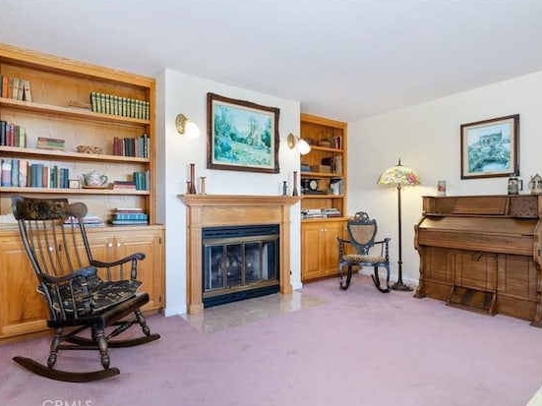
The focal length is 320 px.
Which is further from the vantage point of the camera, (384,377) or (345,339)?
(345,339)

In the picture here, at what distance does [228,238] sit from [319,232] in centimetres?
158

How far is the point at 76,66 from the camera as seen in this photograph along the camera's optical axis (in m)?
2.94

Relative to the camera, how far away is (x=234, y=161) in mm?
3605

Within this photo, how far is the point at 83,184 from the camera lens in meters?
3.13

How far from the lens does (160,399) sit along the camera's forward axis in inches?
69.0

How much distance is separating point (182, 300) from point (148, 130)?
1.89 meters

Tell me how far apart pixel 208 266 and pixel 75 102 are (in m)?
2.09

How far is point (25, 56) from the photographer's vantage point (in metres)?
2.72

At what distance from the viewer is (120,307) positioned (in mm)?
2105

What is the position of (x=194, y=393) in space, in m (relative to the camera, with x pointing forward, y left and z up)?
(1.81, 0.44, -1.10)

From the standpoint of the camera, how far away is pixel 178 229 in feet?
10.5

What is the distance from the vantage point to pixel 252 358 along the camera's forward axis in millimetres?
2238

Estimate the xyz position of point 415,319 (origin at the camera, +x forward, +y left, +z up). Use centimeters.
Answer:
(302, -136, -110)

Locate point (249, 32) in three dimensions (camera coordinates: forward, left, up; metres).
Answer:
(2.48, 0.17, 1.32)

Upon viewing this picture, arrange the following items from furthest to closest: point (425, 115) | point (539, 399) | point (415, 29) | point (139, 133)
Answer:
point (425, 115) → point (139, 133) → point (415, 29) → point (539, 399)

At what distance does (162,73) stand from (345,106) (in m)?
2.45

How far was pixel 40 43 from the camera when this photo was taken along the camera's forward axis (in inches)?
103

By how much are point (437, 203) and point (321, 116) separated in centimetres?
206

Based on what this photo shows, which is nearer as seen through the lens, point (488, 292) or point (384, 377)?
point (384, 377)

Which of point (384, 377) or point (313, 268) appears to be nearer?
point (384, 377)

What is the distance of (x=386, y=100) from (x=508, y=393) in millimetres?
3357

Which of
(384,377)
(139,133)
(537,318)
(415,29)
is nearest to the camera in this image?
(384,377)
